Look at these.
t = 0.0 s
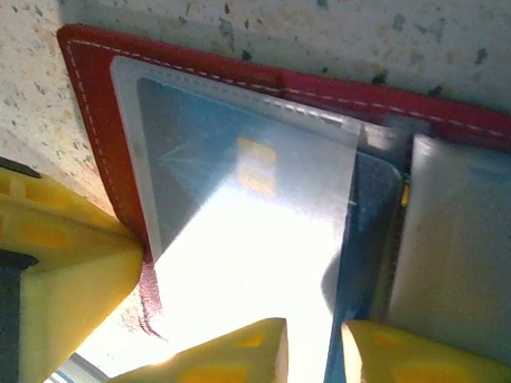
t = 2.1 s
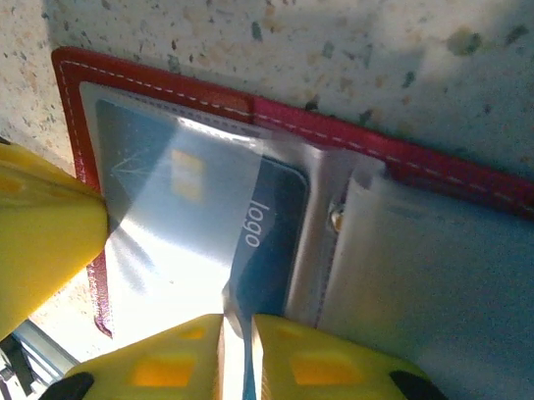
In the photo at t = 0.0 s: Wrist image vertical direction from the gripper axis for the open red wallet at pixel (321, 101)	up
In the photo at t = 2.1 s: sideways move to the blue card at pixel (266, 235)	right by 5 millimeters
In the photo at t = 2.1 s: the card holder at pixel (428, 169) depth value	57 millimeters
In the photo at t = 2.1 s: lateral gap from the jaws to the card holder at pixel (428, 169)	right by 28 millimeters
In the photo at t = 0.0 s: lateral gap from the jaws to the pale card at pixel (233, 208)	left by 18 millimeters
